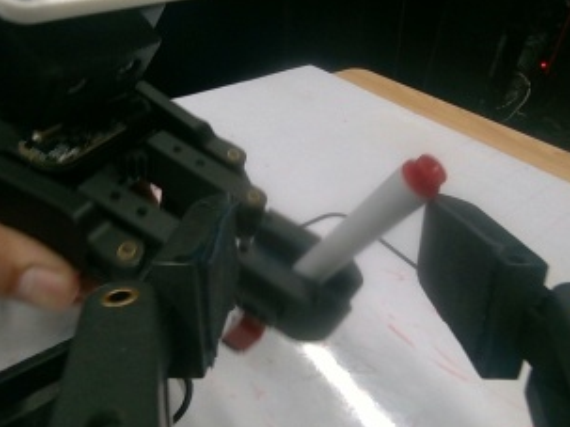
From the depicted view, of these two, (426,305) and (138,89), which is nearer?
(138,89)

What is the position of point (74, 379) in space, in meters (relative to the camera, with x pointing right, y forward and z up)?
(-0.025, 0.050, -0.020)

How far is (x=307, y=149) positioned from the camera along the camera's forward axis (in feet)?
1.33

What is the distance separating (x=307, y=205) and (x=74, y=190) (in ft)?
0.72

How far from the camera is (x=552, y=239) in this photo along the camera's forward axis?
0.982ft

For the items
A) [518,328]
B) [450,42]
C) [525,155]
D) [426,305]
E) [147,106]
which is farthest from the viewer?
[450,42]

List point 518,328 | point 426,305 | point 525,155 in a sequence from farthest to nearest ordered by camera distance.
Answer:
1. point 525,155
2. point 426,305
3. point 518,328

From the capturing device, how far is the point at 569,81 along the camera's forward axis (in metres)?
1.58

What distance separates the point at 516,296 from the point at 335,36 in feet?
4.75

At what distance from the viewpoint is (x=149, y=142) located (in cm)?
15.8

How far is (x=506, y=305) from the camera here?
0.07 m

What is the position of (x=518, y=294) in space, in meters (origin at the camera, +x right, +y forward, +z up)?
(0.043, 0.074, -0.015)

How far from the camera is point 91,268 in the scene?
0.13 metres

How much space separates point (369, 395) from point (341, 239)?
12.4 cm

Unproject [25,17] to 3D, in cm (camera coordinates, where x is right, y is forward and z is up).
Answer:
(-6.7, 10.7, 5.1)

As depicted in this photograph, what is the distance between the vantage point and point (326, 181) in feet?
1.18

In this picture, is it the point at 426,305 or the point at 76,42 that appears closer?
the point at 76,42

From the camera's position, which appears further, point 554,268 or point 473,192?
point 473,192

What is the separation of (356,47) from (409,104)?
3.249 feet

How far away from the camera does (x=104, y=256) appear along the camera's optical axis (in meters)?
0.12

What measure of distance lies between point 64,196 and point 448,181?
0.32m

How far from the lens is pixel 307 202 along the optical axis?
1.100ft

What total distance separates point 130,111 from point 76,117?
0.02 m
